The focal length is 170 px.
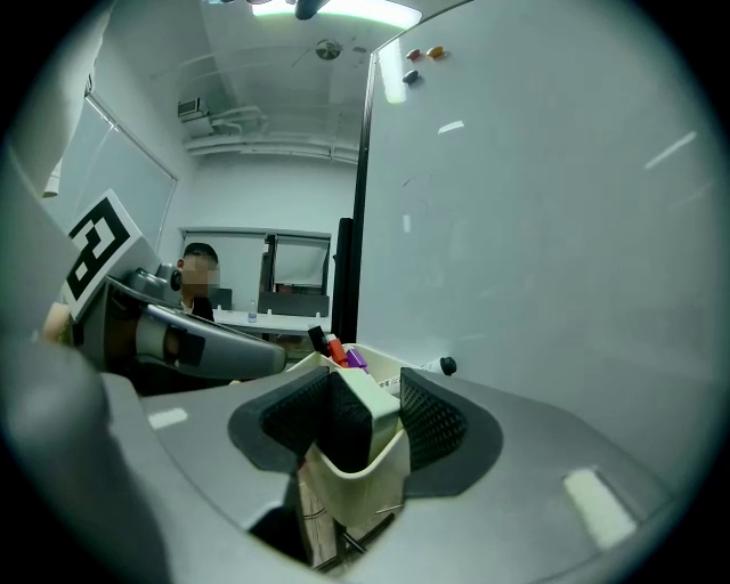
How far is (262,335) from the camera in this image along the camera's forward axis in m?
2.038

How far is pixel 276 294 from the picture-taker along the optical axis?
1.845m

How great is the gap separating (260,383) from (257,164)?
2.788 m

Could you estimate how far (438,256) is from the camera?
0.460 feet

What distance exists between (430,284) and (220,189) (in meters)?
2.836

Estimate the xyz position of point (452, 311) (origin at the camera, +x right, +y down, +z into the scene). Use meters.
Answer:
(0.069, 0.021, 0.127)

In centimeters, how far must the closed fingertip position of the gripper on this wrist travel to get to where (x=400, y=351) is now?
6.8

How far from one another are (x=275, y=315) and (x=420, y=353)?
1967mm

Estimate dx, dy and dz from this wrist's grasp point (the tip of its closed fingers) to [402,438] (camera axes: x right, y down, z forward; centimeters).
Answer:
(3.1, 4.8, -1.6)

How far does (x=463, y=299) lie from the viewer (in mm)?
122

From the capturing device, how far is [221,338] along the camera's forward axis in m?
0.083

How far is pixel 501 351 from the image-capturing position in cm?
9.7

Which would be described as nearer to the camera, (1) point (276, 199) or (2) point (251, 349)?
(2) point (251, 349)

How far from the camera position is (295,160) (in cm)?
192.2

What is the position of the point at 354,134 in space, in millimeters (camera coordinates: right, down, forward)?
(-151, -2016, 1855)

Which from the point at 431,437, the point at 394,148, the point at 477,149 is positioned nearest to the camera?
the point at 431,437

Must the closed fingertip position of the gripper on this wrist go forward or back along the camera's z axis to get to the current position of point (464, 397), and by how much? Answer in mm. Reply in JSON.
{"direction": "back", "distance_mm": 45}

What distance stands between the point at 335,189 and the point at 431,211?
230.1 centimetres

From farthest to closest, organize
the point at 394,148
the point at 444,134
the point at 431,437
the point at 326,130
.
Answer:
1. the point at 326,130
2. the point at 394,148
3. the point at 444,134
4. the point at 431,437

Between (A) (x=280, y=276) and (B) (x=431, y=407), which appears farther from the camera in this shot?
(A) (x=280, y=276)

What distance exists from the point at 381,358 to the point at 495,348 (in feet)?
0.352

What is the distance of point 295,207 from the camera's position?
1.972 metres

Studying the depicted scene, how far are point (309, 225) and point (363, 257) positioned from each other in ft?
6.777

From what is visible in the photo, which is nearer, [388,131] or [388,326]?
[388,326]

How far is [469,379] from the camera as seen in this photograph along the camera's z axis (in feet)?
0.358

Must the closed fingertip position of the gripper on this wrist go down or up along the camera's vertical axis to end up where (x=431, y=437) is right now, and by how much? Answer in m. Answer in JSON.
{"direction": "down", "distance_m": 0.019}

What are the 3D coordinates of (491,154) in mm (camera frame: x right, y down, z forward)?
(106, -111, 105)
